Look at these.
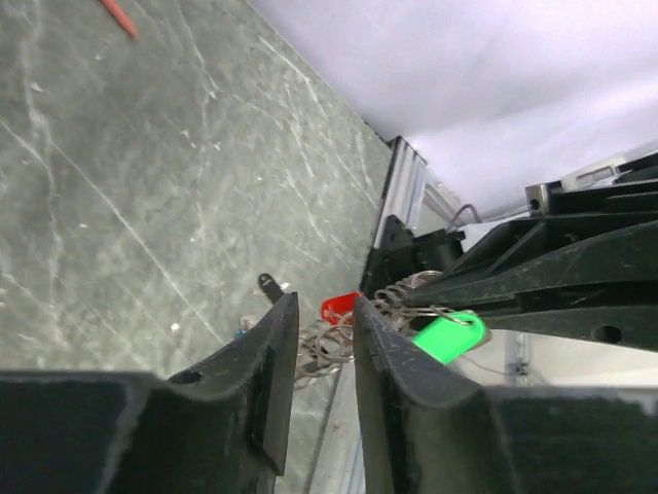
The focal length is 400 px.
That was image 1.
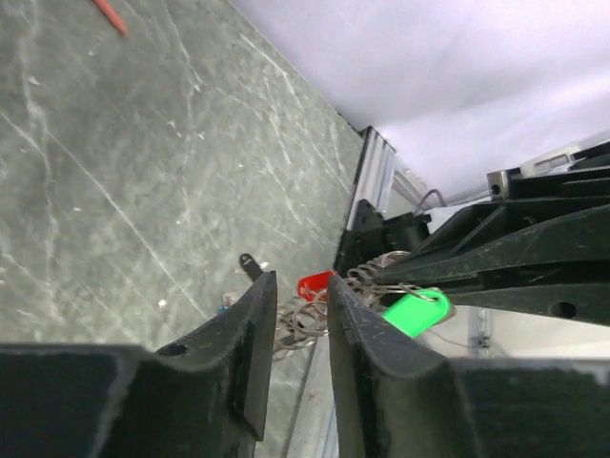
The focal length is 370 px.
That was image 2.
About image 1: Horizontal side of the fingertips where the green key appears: right
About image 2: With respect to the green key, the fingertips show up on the left side of the frame.
